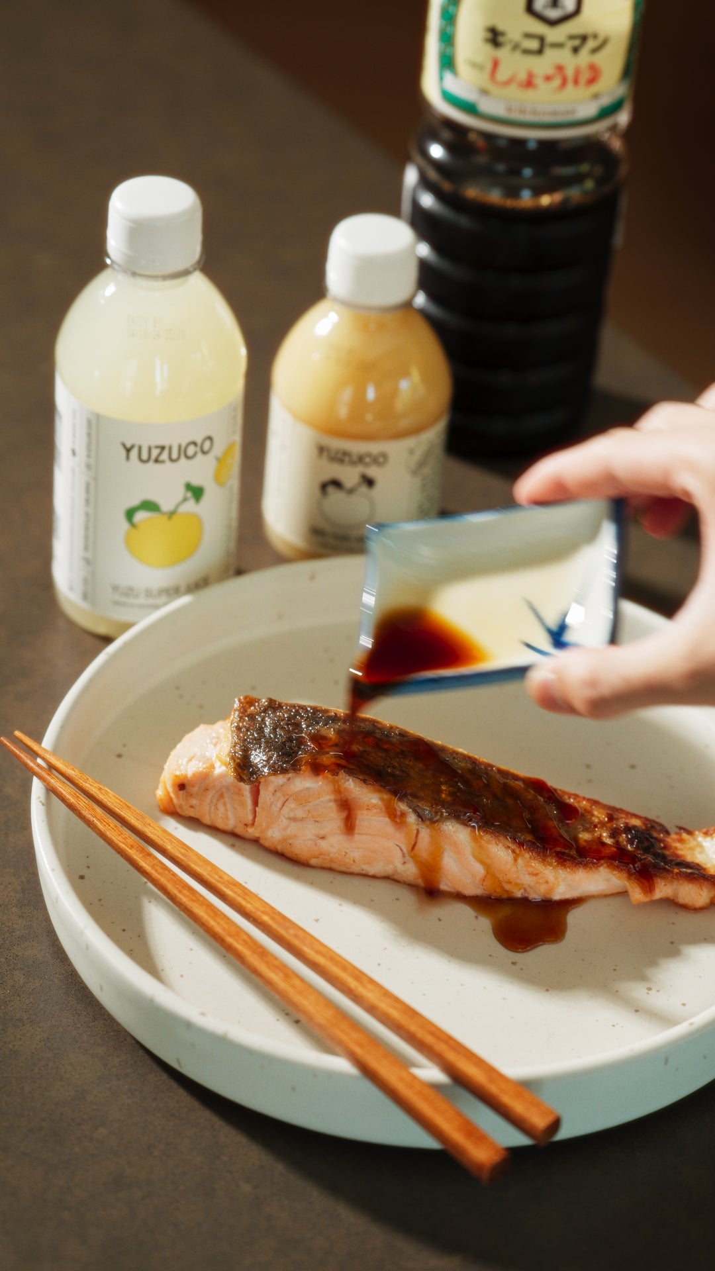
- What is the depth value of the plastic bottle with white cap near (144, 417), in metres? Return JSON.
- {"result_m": 0.699}
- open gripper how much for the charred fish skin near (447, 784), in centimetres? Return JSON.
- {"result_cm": 2.4}
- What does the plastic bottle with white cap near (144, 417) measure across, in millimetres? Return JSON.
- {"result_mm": 60}
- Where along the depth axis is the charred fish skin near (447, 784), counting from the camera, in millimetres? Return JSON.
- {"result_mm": 679}
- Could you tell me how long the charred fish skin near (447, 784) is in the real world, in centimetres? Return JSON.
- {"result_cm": 15.5}
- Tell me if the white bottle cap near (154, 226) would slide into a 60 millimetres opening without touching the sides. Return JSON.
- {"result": true}
